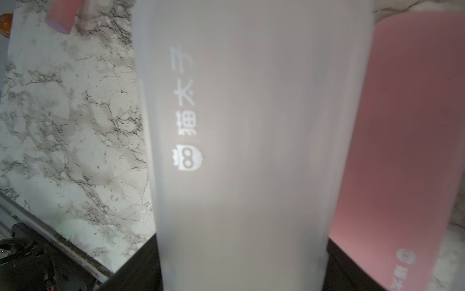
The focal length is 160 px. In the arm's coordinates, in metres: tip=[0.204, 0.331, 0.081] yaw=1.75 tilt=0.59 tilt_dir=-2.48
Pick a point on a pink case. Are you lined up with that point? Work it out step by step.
Pink case: at (402, 150)
Spot straight below the gripper: (256, 201)
Error right in the image ≈ 0.121 m
Error up in the image ≈ 0.049 m
Image right, in the arm's axes = (cos(yaw), sin(yaw)) = (cos(1.75), sin(1.75)) = (-0.178, 0.984)
Image up, in the arm's axes = (-sin(yaw), cos(yaw)) = (-0.984, -0.178)
Move = error right × image right + error up × image up = 0.121 × (-0.178, 0.984) + 0.049 × (-0.984, -0.178) = (-0.070, 0.110) m
Goal = tip + move = (0.204, 0.331) + (-0.070, 0.110) = (0.134, 0.441) m
Distance to move = √((-0.070)² + 0.110²) = 0.130 m
Lined up (within 0.02 m)? 0.130 ≥ 0.02, so no
